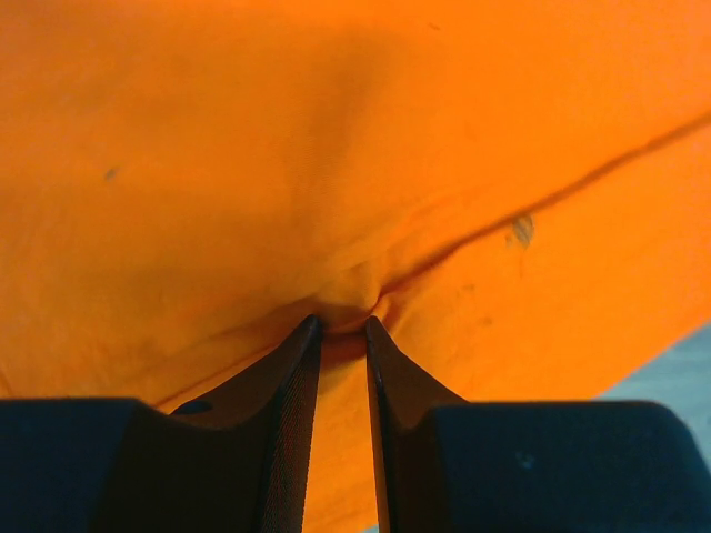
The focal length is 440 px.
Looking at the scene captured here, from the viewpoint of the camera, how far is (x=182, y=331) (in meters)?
0.134

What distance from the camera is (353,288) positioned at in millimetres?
142

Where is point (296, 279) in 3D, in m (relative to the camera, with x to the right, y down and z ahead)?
(-0.020, 0.002, 0.137)

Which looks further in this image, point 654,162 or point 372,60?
point 654,162

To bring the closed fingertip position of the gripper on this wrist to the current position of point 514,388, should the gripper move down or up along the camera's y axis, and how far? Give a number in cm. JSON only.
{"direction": "down", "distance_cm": 3.0}

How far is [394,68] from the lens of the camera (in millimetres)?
126

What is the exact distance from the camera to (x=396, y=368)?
0.318 feet

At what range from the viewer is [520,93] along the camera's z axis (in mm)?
139

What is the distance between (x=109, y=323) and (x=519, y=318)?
143mm

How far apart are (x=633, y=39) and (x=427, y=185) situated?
3.39 inches

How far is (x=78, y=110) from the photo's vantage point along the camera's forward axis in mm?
108

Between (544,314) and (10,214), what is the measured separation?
179 mm

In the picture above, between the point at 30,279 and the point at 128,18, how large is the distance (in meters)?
0.073

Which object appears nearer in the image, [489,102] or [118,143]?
[118,143]

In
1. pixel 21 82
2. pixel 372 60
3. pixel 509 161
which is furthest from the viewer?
pixel 509 161

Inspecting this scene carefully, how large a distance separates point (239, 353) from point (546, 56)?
137mm

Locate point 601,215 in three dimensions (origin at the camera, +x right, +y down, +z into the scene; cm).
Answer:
(9.3, -2.1, 16.5)

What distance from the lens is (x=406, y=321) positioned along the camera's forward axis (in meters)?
0.154

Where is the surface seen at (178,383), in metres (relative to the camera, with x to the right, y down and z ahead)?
(-0.058, 0.036, 0.140)

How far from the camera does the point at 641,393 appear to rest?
0.682 feet

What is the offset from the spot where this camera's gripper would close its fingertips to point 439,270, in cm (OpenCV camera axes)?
(3.5, -1.9, 0.4)

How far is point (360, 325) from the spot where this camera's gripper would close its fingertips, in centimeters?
0.7

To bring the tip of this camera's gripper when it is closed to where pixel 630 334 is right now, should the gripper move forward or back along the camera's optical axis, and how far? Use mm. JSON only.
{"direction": "forward", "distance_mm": 42}

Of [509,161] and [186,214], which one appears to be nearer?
[186,214]

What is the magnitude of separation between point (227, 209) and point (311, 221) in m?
0.025

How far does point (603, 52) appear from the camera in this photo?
0.466 ft

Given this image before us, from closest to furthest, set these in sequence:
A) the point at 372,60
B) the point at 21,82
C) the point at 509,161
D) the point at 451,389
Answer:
1. the point at 21,82
2. the point at 372,60
3. the point at 509,161
4. the point at 451,389
